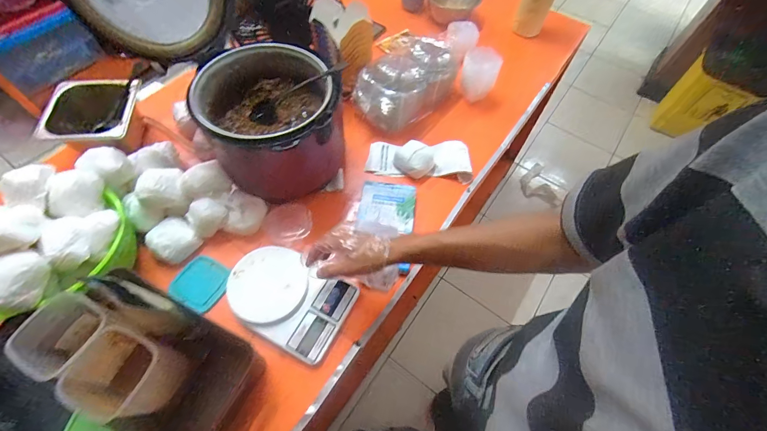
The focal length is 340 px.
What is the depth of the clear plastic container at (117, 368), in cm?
45.0
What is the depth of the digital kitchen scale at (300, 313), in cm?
60.0
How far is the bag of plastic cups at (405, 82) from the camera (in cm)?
82.6
